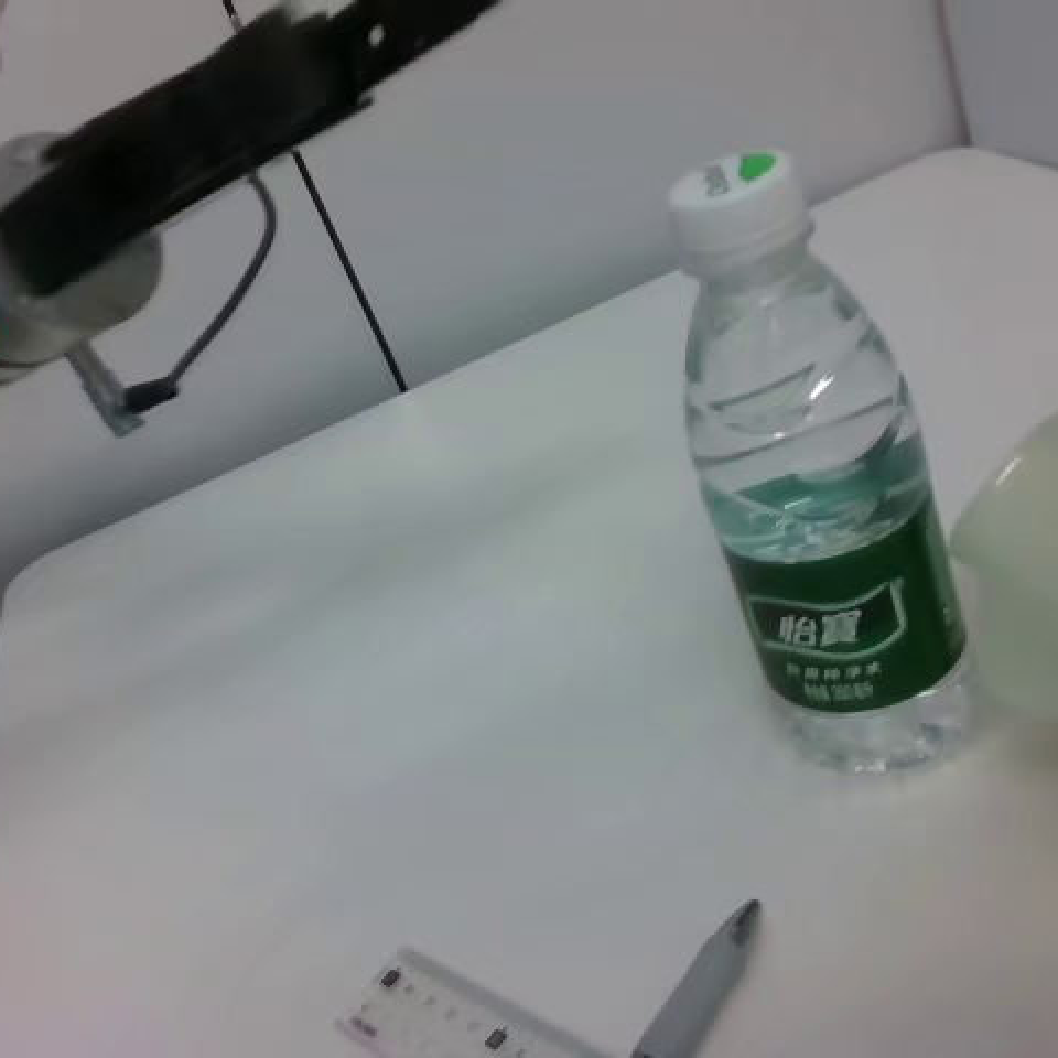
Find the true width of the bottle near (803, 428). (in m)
It measures about 0.057 m.

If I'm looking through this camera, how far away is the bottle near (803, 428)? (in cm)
33.3 cm from the camera.

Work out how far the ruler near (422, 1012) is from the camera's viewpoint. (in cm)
Somewhere near 37.4 cm.

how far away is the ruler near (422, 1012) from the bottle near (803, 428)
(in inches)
Looks like 7.5 in.

